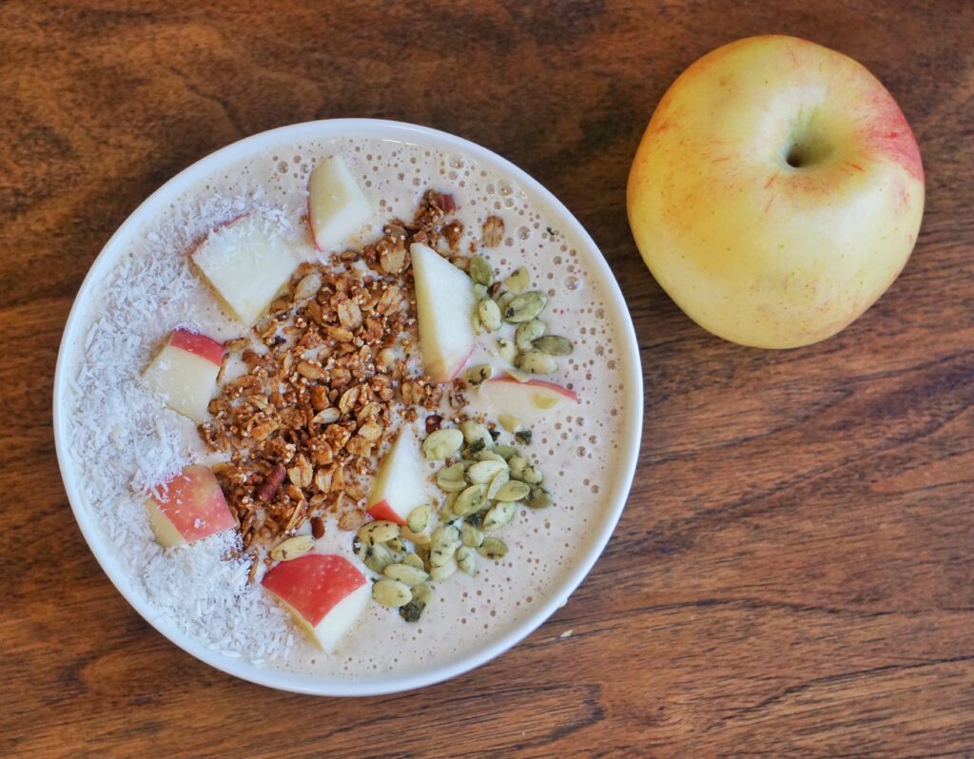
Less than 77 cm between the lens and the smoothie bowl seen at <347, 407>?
yep

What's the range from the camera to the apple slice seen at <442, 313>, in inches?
14.8 in

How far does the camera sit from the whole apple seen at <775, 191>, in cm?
35.7 cm

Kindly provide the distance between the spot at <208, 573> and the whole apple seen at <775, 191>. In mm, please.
176 mm

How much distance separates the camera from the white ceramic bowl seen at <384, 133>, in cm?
38.1 cm

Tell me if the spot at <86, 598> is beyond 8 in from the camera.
yep

